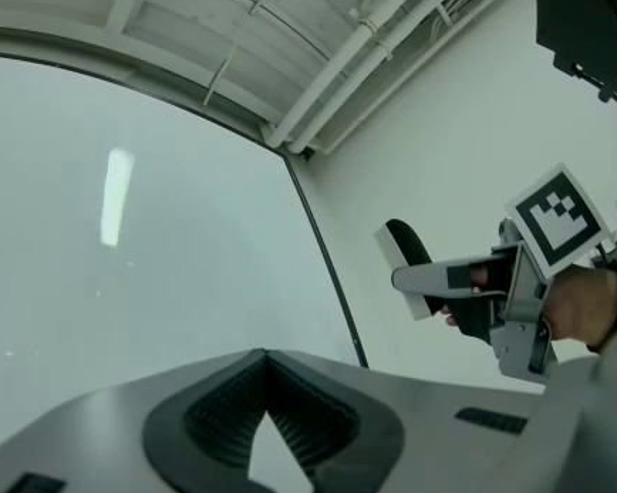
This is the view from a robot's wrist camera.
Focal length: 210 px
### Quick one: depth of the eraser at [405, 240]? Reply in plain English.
The camera sees the eraser at [405, 240] at a depth of 0.233 m.

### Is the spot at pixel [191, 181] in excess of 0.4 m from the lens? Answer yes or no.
no

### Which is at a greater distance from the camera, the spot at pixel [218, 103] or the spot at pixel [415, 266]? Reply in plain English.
Of the spot at pixel [218, 103] and the spot at pixel [415, 266], the one farther from the camera is the spot at pixel [218, 103].

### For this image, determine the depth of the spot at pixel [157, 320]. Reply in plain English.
Seen from the camera, the spot at pixel [157, 320] lies at a depth of 0.150 m.

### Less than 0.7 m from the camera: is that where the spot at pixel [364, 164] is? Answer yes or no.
no

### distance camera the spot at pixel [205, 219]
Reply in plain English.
Relative to the camera, the spot at pixel [205, 219] sits at a depth of 0.251 m.

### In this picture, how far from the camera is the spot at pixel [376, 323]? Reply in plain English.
The range from the camera to the spot at pixel [376, 323] is 1.156 m.

